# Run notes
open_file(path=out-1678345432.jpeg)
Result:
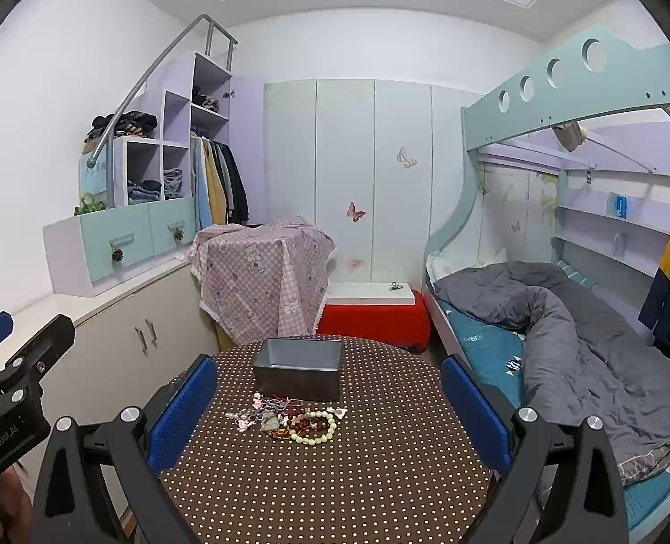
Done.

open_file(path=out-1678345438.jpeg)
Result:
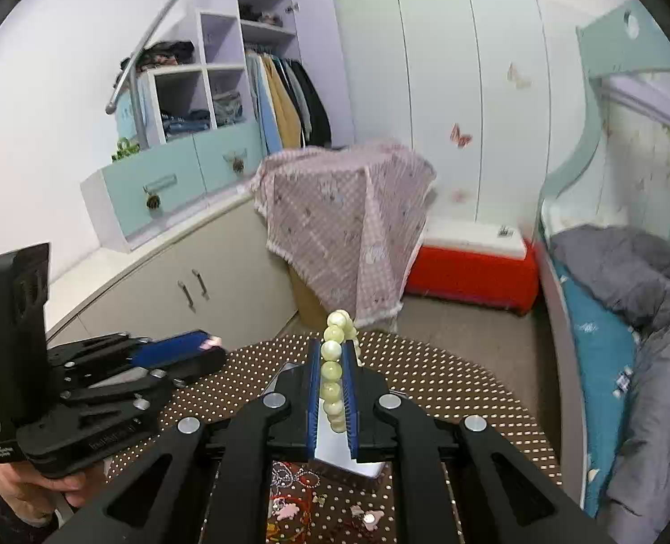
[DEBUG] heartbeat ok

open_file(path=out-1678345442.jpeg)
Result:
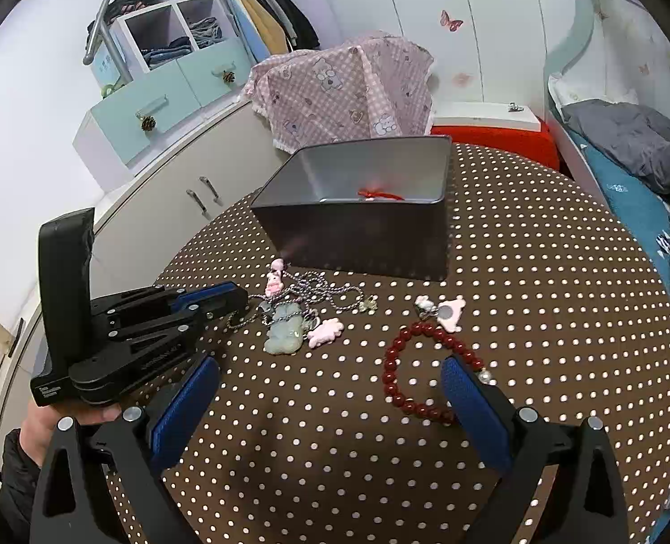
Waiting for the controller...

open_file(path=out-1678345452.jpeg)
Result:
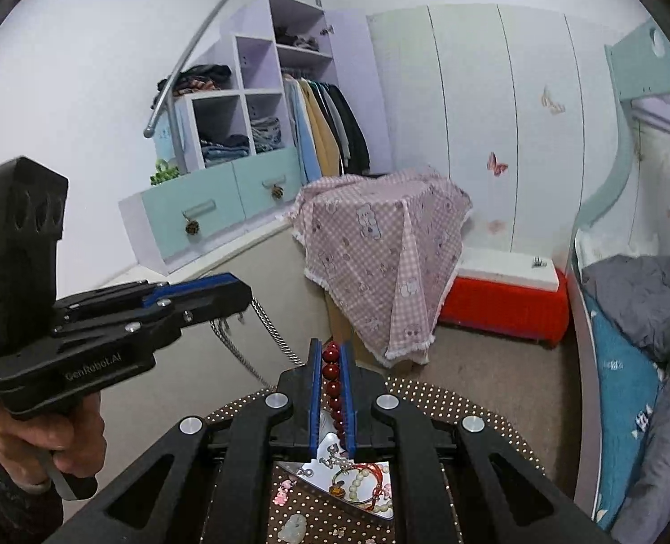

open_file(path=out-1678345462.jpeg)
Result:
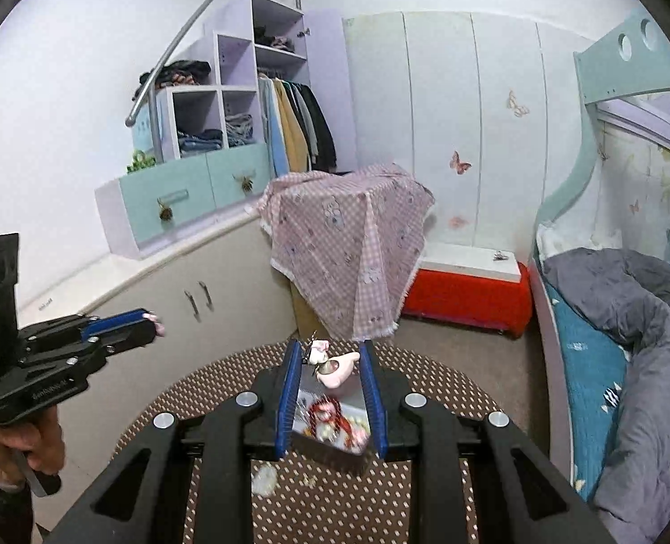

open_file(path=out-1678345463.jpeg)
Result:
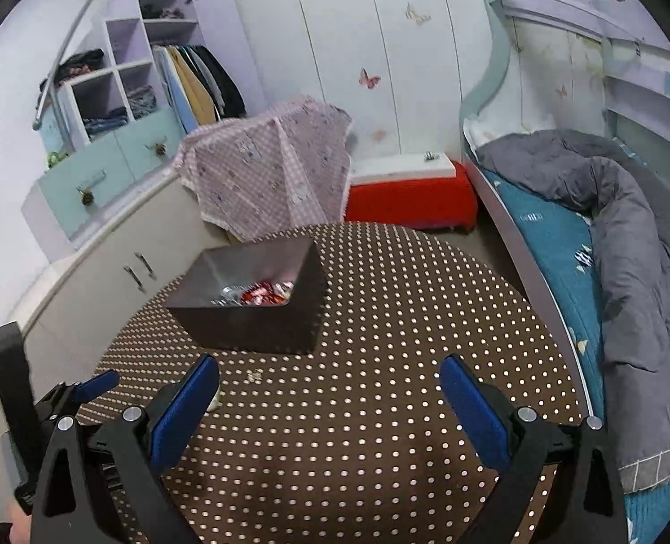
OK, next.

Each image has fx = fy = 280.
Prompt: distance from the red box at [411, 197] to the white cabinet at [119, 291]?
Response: 1.34 m

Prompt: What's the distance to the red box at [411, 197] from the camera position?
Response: 1.36 m

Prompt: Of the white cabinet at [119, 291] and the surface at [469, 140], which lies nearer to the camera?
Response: the white cabinet at [119, 291]

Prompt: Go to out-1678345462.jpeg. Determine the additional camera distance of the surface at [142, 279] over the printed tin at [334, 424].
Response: 0.38 m

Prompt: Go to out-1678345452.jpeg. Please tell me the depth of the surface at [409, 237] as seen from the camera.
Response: 0.90 m

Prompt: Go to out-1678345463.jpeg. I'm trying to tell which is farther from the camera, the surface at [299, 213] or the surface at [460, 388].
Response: the surface at [299, 213]

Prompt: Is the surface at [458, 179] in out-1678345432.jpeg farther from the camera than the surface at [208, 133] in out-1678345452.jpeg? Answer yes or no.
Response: yes

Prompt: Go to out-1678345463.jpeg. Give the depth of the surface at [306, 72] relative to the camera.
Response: 1.28 m

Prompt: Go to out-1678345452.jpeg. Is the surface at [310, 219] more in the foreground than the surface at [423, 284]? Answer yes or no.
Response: no

